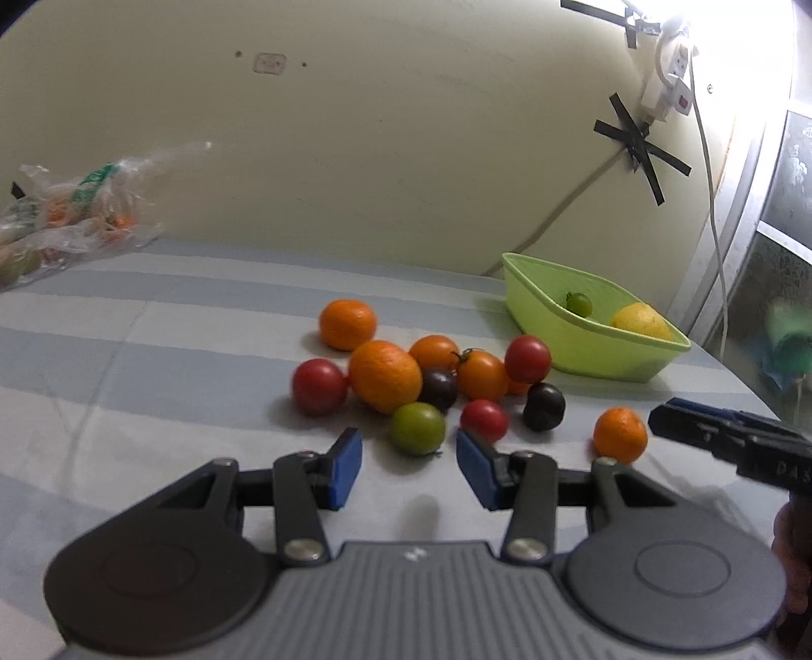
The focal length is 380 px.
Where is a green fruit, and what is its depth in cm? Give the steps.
Location: (418, 425)
Opposite edges: (389, 429), (445, 429)
Apparent size = 445 − 389 = 56 px
Actual size ≈ 2.7 cm
Depth = focal length × actual size / apparent size = 380 × 2.7 / 56 = 18.3 cm
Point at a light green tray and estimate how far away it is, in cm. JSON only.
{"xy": [587, 347], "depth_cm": 28.1}
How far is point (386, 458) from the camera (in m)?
0.187
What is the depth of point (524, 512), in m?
0.073
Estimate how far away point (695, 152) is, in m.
0.458
